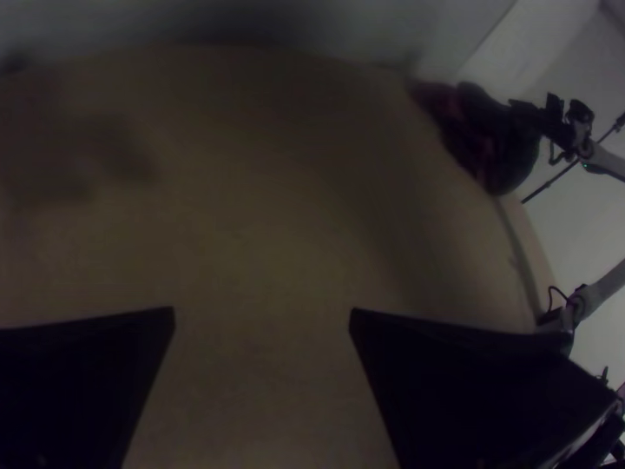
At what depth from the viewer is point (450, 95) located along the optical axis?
550 mm

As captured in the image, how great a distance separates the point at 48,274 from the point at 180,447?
0.164 m

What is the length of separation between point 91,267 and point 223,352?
0.121 meters

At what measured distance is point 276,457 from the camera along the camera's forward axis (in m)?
0.182

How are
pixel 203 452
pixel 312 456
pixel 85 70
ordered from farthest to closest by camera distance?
pixel 85 70, pixel 312 456, pixel 203 452

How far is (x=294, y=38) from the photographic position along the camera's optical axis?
563mm

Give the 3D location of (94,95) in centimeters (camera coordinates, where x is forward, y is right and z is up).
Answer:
(24.6, -24.0, 16.4)

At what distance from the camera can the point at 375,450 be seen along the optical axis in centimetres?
22.0

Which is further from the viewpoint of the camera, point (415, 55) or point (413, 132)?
point (415, 55)

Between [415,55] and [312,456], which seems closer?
[312,456]

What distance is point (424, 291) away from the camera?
1.092ft

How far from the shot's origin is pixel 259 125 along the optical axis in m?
0.332

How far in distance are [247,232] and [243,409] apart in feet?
0.490

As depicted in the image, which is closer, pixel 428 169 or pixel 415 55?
pixel 428 169

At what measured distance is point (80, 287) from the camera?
170 millimetres

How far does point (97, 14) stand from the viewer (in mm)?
286

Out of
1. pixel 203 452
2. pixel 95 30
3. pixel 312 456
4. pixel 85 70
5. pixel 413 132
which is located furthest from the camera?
pixel 413 132

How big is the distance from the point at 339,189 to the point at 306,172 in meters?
0.043

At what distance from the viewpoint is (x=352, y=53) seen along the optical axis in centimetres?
68.7

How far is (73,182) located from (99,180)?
26 mm

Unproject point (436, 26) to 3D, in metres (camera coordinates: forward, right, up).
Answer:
(0.689, 0.405, 0.617)

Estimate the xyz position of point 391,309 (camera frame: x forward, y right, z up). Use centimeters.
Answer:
(29.7, 8.3, -7.6)

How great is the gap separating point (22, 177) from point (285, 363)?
11.46 inches
